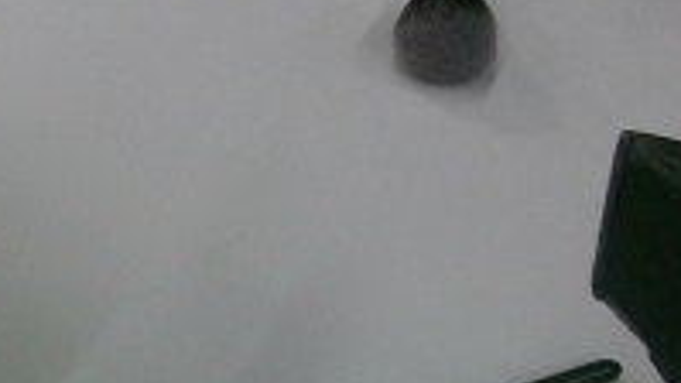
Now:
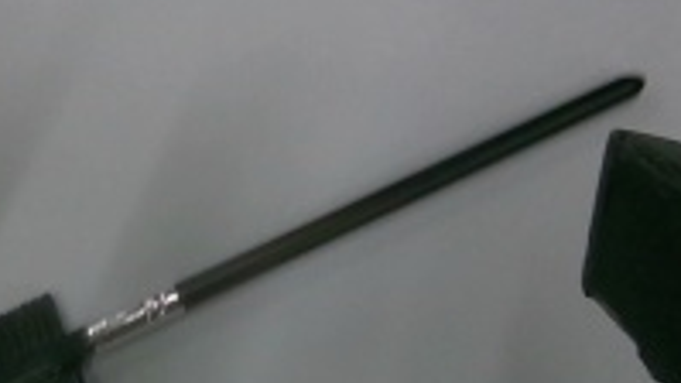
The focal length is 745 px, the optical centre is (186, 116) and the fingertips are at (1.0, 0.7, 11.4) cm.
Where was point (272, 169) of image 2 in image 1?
out of view
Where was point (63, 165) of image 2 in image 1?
[100, 372]
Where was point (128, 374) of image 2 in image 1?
out of view
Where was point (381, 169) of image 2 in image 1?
out of view
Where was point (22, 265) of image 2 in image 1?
out of view
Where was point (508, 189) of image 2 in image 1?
out of view
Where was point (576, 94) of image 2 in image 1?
[558, 370]
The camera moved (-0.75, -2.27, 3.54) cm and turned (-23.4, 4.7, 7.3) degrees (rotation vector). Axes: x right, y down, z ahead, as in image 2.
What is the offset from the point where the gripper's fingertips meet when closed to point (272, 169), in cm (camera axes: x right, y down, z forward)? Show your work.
Match in image 1: out of view, so can't triangulate
Depth ≈ 16.6 cm
Right of the camera = (x − centre x) × depth ÷ focal length = (272 − 186) × 16.6 ÷ 745 = 1.9 cm
Down from the camera = (y − centre y) × depth ÷ focal length = (169 − 116) × 16.6 ÷ 745 = 1.2 cm
Offset = (right, down, depth) − fingertips = (1.9, 1.2, 16.6) − (1.0, 0.7, 11.4) = (0.9, 0.5, 5.2) cm
Between the fingers? no
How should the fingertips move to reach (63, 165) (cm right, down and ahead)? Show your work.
Match in image 1: (100, 372)
Lens distortion: small
Corrected for the turn = (100, 372) rotated by (23.4, -4.7, -7.3) degrees = (56, 72)
Shift in y = 72 − 165 = -93 px
Pixels from centre = 72 − 116 = -44 px
Depth = (focal length × move down − pixels from centre × move ahead) ÷ shift = (745 × (-2.27) − (-44) × 3.54) ÷ (-93) = (-1691.15 − (-155.76)) ÷ (-93) = -1535.39 ÷ (-93) = 16.5 cm
Right of the camera = (x − centre x) × depth ÷ focal length = (63 − 186) × 16.5 ÷ 745 = -2.7 cm
Down from the camera = (y − centre y) × depth ÷ focal length = (165 − 116) × 16.5 ÷ 745 = 1.1 cm
Offset = (right, down, depth) − fingertips = (-2.7, 1.1, 16.5) − (1.0, 0.7, 11.4) = (-3.7, 0.4, 5.1) cm
Between the fingers? no
